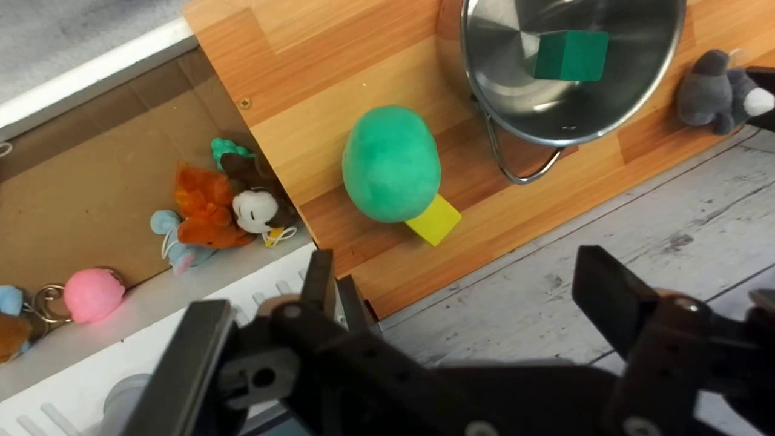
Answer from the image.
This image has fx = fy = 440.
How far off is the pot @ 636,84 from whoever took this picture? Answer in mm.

about 254 millimeters

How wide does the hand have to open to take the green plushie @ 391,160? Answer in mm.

about 57 millimeters

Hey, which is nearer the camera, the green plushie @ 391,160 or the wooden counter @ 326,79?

the green plushie

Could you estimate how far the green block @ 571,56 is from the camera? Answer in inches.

about 10.2 inches

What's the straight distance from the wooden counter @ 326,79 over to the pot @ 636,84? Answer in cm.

about 18.1 centimeters

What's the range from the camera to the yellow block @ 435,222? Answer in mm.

about 290 millimeters

